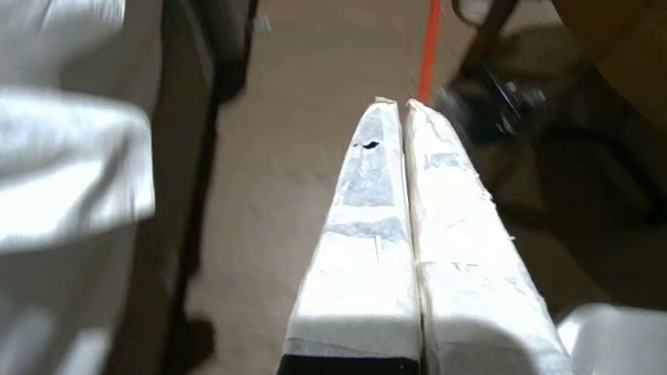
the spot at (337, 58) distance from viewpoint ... 88.3 cm
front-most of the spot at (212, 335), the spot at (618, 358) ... the spot at (618, 358)
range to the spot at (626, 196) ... 80.4 cm
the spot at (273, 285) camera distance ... 78.2 cm
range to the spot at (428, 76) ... 88.9 cm
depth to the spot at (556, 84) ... 86.1 cm
